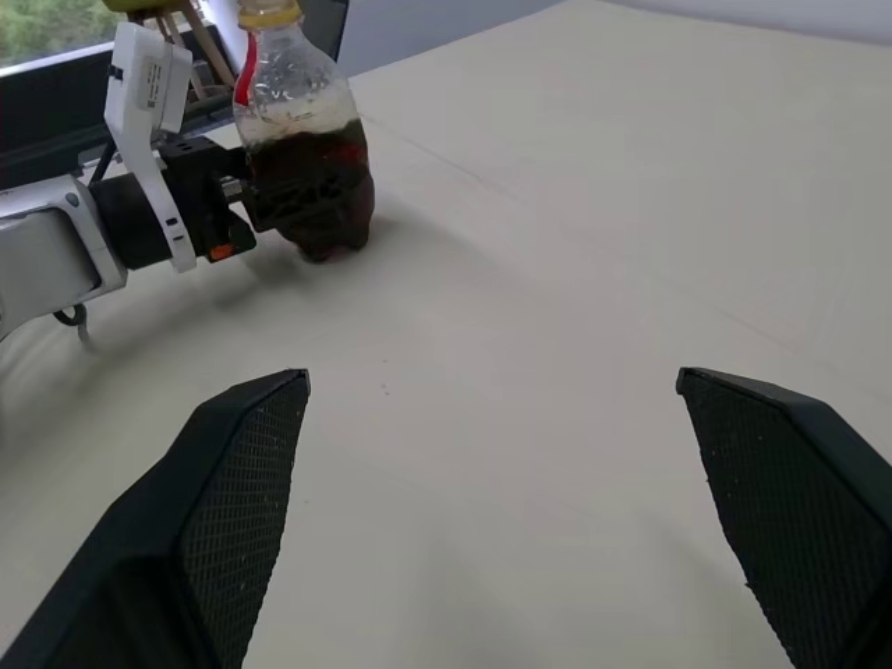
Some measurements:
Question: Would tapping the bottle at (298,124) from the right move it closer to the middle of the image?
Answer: no

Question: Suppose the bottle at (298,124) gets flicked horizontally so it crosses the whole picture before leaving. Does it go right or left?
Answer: right

